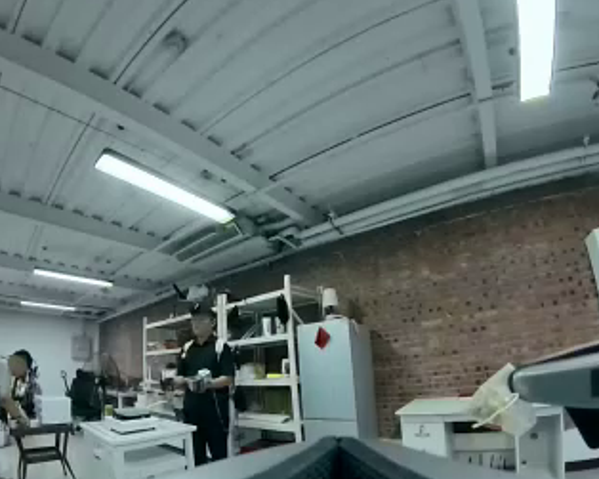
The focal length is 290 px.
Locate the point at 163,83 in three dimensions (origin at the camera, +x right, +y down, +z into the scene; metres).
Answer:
(-0.895, -1.045, 1.775)

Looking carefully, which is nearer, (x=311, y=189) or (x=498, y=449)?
(x=498, y=449)

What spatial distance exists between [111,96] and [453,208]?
292.7 centimetres

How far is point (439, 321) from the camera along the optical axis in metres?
2.366

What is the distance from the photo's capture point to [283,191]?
116.90 inches

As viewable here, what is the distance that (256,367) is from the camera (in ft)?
9.225

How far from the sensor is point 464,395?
201.5cm

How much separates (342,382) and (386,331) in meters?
0.787

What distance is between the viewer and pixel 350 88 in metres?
1.911

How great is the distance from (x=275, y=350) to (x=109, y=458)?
2125 mm

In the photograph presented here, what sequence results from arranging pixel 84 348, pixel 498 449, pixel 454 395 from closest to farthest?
1. pixel 498 449
2. pixel 454 395
3. pixel 84 348

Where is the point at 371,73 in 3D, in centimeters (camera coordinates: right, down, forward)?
(44.6, -111.7, 180.2)

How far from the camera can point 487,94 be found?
160.0 centimetres

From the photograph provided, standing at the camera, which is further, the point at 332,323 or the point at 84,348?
the point at 84,348

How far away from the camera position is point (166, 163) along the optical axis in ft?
8.237

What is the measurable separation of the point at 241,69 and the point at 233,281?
2.990m

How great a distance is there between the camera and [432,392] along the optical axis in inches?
86.21

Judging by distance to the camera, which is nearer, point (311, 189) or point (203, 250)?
point (311, 189)

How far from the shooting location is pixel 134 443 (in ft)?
4.383

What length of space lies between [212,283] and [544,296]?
4.279 meters

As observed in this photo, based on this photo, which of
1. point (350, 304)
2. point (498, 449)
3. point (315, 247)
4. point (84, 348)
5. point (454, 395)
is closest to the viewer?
point (498, 449)

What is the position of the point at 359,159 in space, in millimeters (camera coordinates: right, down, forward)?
(545, -757, 2650)

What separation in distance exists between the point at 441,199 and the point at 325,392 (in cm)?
202.7
